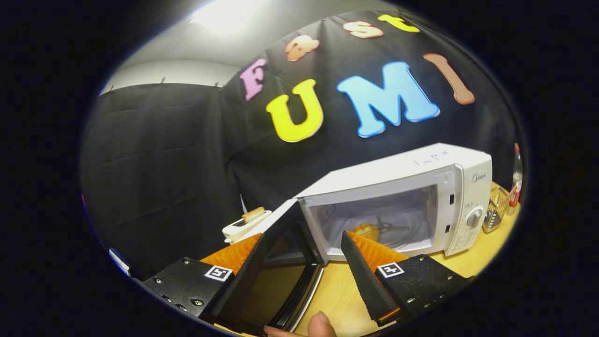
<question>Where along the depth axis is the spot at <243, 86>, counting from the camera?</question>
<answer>Measured from the camera, the spot at <243, 86> is 81.4 centimeters away.</answer>
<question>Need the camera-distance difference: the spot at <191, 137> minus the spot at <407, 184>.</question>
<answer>Relative to the camera, the spot at <191, 137> is deeper than the spot at <407, 184> by 52.3 centimeters.</answer>
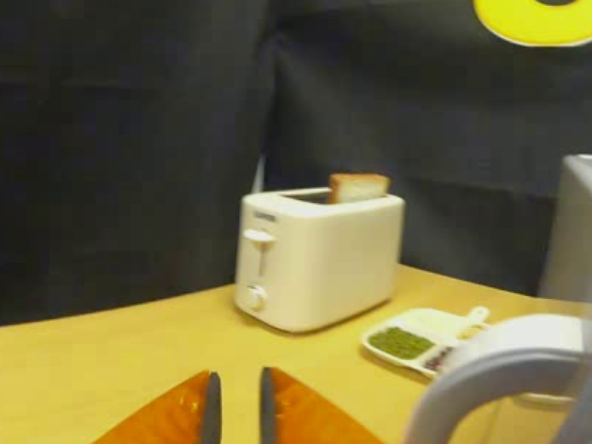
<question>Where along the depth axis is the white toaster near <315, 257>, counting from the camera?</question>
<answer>Measured from the camera, the white toaster near <315, 257> is 47.8 centimeters away.</answer>
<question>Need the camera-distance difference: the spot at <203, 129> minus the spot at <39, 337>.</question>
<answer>Relative to the camera, the spot at <203, 129> is deeper than the spot at <39, 337> by 41.8 centimeters.</answer>
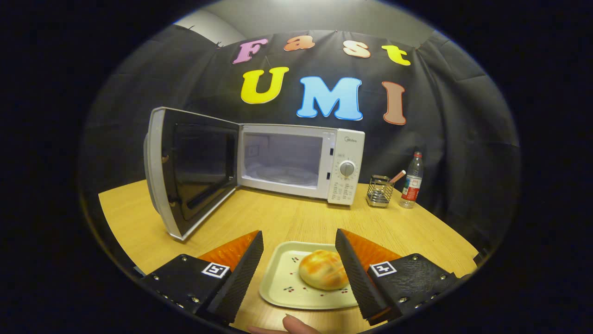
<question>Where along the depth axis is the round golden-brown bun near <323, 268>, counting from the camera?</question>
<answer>Measured from the camera, the round golden-brown bun near <323, 268> is 14.3 centimeters away.</answer>
